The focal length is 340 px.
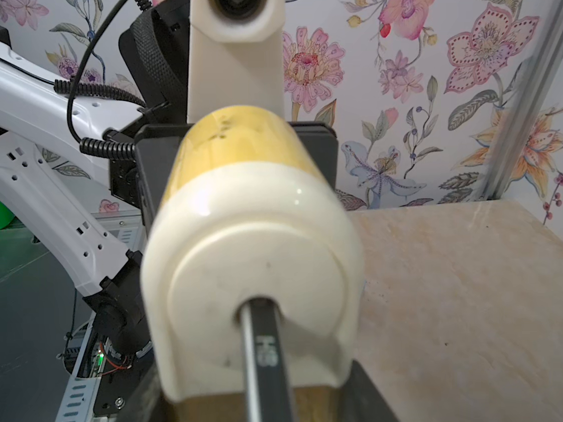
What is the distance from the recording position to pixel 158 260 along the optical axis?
6.3 centimetres

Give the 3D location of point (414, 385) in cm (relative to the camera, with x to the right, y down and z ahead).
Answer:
(17.9, 22.2, 49.2)

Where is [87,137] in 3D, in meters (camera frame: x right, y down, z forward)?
(-0.151, -0.053, 0.246)

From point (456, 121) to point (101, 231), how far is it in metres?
0.731

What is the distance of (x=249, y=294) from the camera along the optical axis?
65 millimetres

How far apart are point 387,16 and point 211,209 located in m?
0.685

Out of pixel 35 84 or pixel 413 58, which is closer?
pixel 35 84

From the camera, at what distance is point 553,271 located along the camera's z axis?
0.665 m

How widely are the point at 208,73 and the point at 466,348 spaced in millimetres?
563

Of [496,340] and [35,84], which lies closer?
[35,84]

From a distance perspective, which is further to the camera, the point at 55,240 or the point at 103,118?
the point at 55,240

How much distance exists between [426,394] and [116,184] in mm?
467

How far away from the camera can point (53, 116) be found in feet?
0.857

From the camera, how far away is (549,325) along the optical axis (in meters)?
0.577

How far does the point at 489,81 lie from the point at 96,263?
0.789m

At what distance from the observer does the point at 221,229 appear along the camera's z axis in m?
0.061

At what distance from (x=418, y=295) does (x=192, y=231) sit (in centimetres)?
61.7

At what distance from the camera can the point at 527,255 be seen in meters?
0.693

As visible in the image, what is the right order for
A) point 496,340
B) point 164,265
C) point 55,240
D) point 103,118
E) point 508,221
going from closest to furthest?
point 164,265 → point 103,118 → point 55,240 → point 496,340 → point 508,221

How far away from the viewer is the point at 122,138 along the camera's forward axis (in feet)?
0.775

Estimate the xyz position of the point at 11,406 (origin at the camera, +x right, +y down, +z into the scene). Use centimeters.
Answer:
(-36.9, 24.8, 43.8)

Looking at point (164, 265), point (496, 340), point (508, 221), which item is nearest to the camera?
point (164, 265)

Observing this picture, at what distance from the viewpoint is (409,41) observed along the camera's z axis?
0.653 meters
